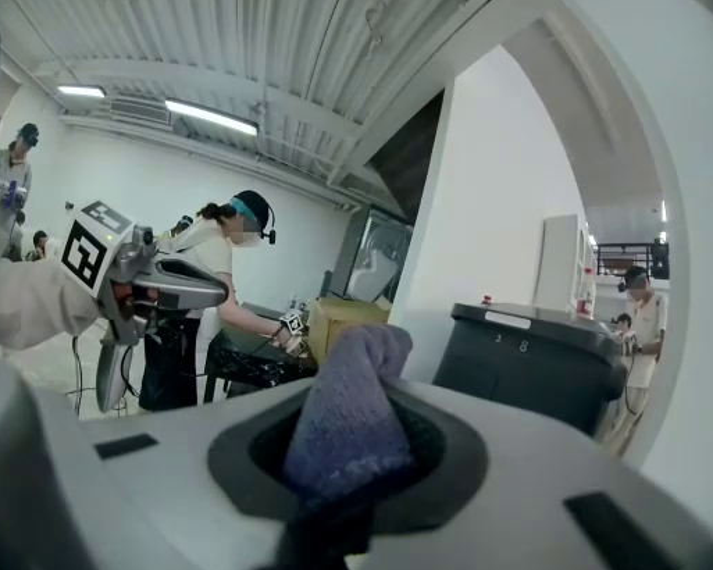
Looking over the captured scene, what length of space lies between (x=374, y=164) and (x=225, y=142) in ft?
8.887

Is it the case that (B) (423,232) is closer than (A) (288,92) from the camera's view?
Yes

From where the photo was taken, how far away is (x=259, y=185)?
3.116 meters

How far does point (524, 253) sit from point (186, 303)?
169.5cm

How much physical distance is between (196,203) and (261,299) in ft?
6.401

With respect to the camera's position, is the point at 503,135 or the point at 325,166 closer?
the point at 503,135

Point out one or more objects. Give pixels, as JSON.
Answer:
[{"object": "dark blue cloth", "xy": [346, 408]}]

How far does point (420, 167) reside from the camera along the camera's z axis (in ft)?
6.618

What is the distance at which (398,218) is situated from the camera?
185.1 cm

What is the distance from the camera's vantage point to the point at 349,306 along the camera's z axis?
1.233 metres

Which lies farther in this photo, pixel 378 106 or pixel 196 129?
pixel 196 129

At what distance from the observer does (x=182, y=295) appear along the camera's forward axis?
7.42 inches

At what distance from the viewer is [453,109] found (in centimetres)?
89.2

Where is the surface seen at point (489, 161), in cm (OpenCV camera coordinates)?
(80.2, -72.2, 101.7)

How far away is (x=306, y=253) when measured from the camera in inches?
138.28

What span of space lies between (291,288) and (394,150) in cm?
258.7

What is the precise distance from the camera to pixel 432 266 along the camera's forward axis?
34.88 inches

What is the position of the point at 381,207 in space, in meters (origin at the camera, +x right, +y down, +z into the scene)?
(0.225, -0.682, 1.776)
